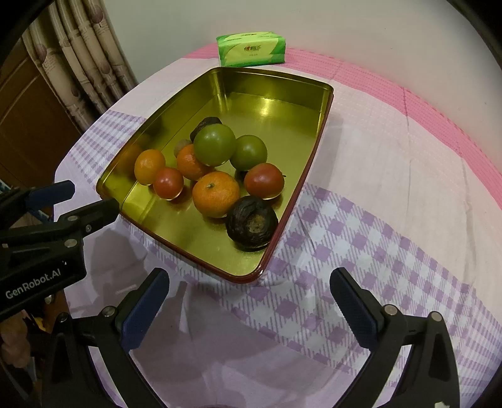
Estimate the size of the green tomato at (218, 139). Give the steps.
Real span ≈ 3.6 cm
Endpoints: (198, 160), (230, 128)
Span in the image = √((230 − 198)² + (160 − 128)²) = 45 px
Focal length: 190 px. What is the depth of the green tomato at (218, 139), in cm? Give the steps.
Depth = focal length × real span / span in the image = 190 × 3.6 / 45 = 15.2 cm
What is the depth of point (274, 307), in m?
0.134
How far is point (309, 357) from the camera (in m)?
0.114
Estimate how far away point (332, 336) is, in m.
0.119
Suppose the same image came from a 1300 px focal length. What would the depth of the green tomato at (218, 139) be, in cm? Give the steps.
Depth = focal length × real span / span in the image = 1300 × 3.6 / 45 = 104.0 cm
